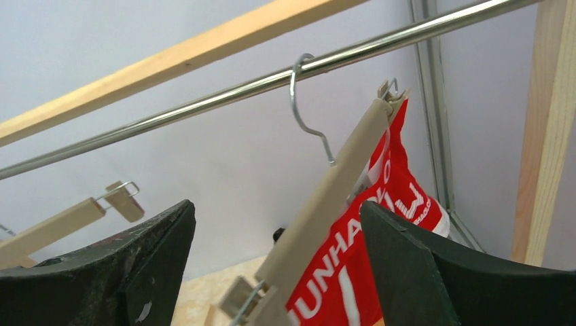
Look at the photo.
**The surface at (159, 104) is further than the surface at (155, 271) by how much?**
0.461 meters.

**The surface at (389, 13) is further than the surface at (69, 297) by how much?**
0.438 meters.

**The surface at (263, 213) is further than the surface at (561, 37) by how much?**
0.604 meters.

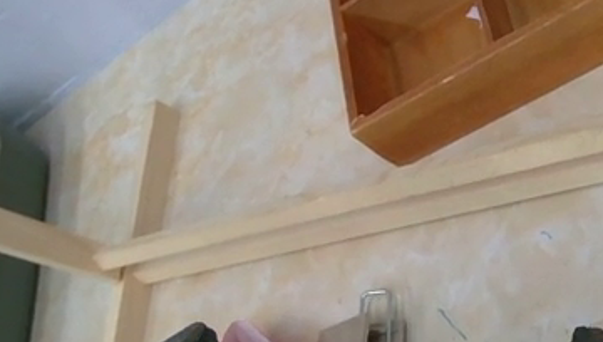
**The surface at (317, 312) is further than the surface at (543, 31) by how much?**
0.090 meters.

